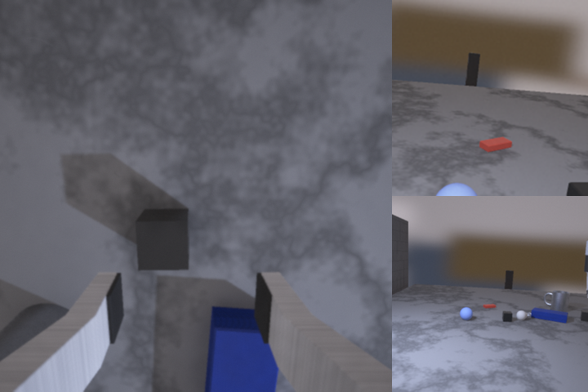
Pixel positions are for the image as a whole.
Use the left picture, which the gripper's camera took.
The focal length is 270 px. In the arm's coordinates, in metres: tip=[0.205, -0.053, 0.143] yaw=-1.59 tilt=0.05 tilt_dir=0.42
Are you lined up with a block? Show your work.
Block: pixel (163, 239)
Where the gripper would land: (191, 228)
Offset right in the image ≈ -0.019 m
Offset up in the image ≈ 0.003 m
Image right, in the arm's axes = (cos(yaw), sin(yaw)) = (cos(-1.59), sin(-1.59)) = (-0.019, -1.000)
Image up, in the arm's axes = (-sin(yaw), cos(yaw)) = (1.000, -0.019)
Move = offset right × image right + offset up × image up = -0.019 × (-0.019, -1.000) + 0.003 × (1.000, -0.019) = (0.003, 0.019) m
Goal = tip + move = (0.205, -0.053) + (0.003, 0.019) = (0.208, -0.034) m
Length of the move = √(0.003² + 0.019²) = 0.019 m
Lined up (within 0.02 m)? 0.019 < 0.02, so yes
